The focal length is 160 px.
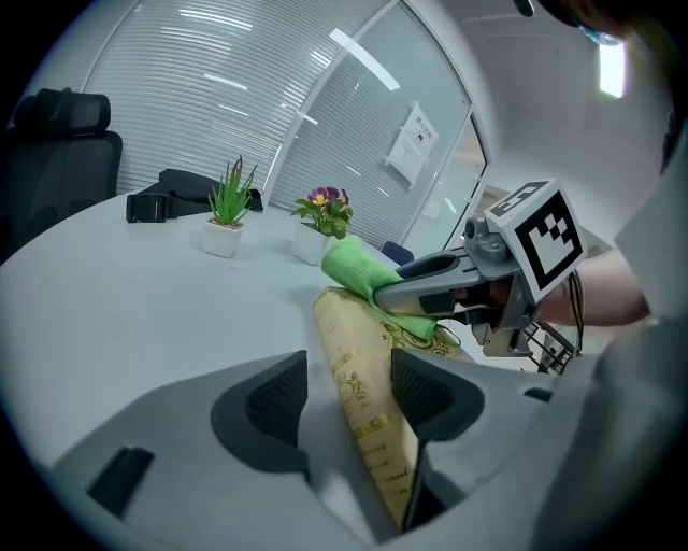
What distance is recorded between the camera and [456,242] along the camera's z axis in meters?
1.853

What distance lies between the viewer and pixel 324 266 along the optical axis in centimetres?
17.5

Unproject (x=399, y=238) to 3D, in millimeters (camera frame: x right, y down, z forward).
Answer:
(438, -287, 1299)

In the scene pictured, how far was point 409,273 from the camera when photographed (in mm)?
189

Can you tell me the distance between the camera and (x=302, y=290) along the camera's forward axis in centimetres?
22.6

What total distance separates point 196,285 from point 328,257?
14.6 centimetres

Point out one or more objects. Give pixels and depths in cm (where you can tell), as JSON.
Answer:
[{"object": "small green plant", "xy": [228, 210], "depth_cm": 18.3}, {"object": "green cloth", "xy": [349, 264], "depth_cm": 16.2}, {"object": "grey table", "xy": [130, 292]}, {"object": "black bag", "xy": [177, 197]}, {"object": "flowering plant", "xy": [324, 216], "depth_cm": 26.1}, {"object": "book", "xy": [355, 324], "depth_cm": 13.4}]

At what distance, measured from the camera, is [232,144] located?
0.468 m

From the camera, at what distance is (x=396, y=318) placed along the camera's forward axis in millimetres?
157

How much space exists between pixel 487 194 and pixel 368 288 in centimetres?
280.6

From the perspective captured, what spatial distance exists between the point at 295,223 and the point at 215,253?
1.386ft

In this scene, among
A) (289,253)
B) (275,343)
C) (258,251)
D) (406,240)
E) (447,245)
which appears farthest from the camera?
(447,245)

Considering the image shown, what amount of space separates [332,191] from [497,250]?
0.898 feet

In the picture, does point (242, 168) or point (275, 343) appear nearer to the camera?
point (275, 343)

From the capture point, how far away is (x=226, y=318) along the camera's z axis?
0.410 ft

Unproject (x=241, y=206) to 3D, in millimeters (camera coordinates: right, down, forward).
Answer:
(-150, -95, 197)

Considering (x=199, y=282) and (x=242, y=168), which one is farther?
(x=242, y=168)

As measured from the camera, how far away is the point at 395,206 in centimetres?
108.4
